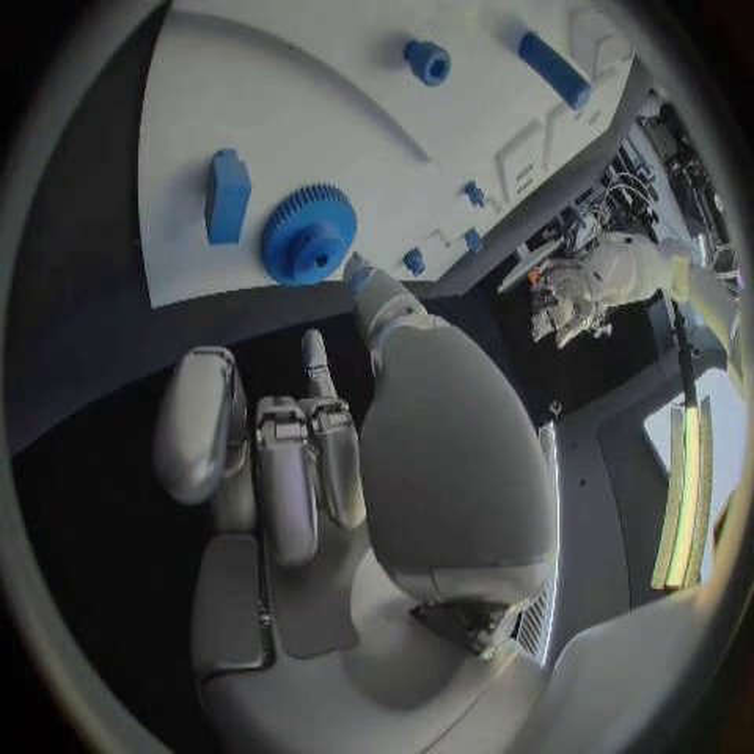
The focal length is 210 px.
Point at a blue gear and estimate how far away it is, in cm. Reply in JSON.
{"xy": [310, 231], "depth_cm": 9.9}
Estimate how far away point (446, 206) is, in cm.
17.3
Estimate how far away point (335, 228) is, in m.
0.109
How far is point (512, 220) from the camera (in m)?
0.288
